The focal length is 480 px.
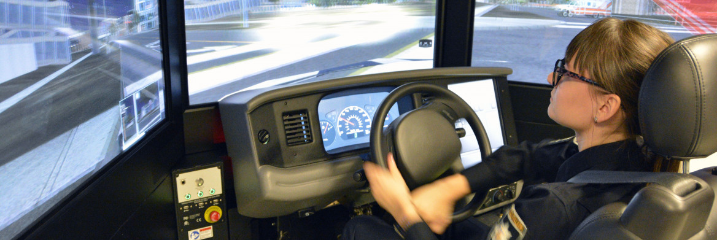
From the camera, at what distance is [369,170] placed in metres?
1.27

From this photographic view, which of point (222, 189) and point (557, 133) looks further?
point (557, 133)

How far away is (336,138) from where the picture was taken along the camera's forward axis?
190 centimetres

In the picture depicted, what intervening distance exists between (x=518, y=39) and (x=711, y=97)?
1924mm

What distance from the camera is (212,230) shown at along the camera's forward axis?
1.83 meters

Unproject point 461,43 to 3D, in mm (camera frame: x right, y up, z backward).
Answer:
(575, 429, -2697)

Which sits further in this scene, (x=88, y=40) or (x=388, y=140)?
(x=388, y=140)

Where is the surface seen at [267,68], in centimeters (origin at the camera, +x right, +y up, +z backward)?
(-43, 24, -229)

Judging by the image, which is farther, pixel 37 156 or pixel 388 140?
pixel 388 140

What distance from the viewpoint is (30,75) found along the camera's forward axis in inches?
34.2

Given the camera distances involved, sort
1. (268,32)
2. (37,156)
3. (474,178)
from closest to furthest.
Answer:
(37,156), (474,178), (268,32)

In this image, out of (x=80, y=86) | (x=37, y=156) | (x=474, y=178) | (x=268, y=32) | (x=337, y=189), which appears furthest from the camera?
(x=268, y=32)

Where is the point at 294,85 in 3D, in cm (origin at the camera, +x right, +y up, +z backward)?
(-23, 13, -173)

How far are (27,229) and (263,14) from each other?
1524 mm

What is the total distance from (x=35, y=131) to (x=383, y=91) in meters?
1.26

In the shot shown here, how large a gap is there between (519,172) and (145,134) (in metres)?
1.16

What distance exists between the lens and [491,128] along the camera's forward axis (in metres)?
2.17

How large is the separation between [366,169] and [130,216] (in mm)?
697

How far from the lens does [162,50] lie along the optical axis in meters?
1.76

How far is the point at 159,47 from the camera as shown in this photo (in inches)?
68.1

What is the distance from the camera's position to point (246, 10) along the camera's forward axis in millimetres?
2174

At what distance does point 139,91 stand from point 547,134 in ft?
6.59

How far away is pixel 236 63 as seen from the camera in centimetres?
219
